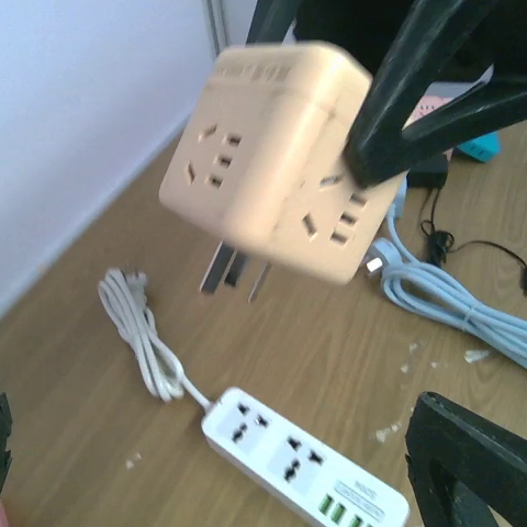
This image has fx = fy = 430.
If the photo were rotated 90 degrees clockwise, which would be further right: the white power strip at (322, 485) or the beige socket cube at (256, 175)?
The beige socket cube

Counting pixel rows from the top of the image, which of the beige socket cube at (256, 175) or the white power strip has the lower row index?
The beige socket cube

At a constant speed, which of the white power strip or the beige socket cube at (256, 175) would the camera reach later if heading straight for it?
The white power strip

